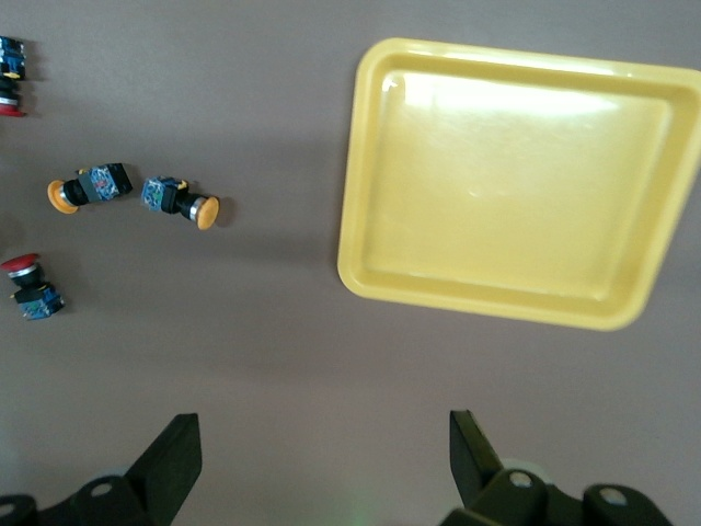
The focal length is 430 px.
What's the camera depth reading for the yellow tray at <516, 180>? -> 44.4 cm
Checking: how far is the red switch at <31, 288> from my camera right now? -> 51.9 cm
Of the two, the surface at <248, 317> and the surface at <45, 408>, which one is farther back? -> the surface at <45, 408>
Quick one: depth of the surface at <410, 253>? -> 48.3 cm
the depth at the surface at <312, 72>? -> 42.8 cm
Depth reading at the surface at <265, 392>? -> 56.5 cm
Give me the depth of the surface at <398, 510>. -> 61.3 cm
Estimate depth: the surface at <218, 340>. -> 54.6 cm
